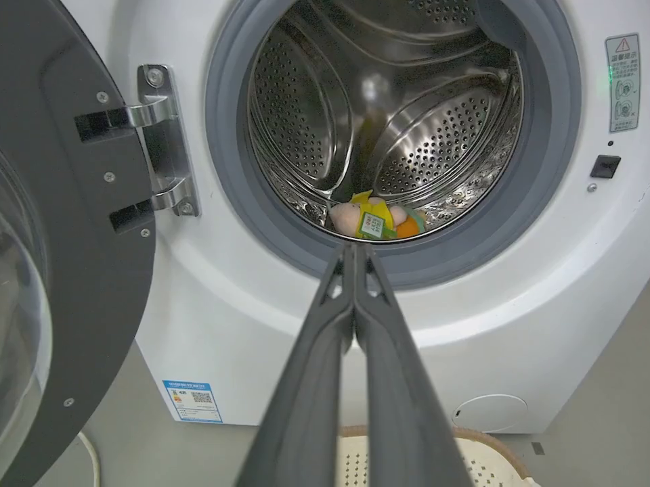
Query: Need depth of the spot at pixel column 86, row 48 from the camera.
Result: I'd say 22.4 centimetres.
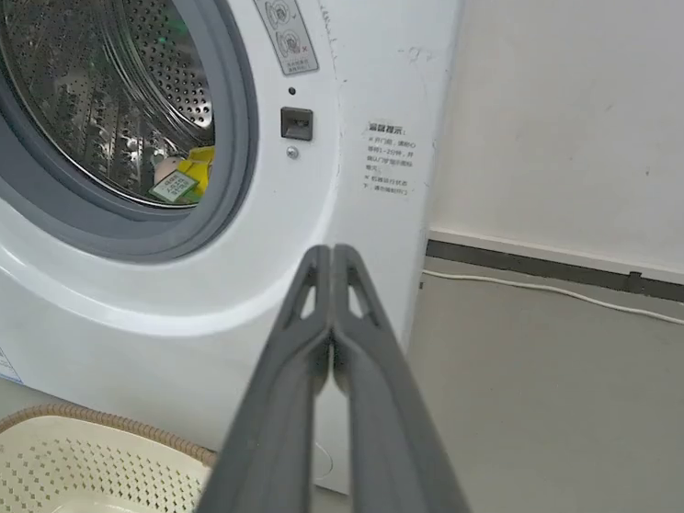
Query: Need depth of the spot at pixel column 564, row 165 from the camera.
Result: I'd say 77.5 centimetres.
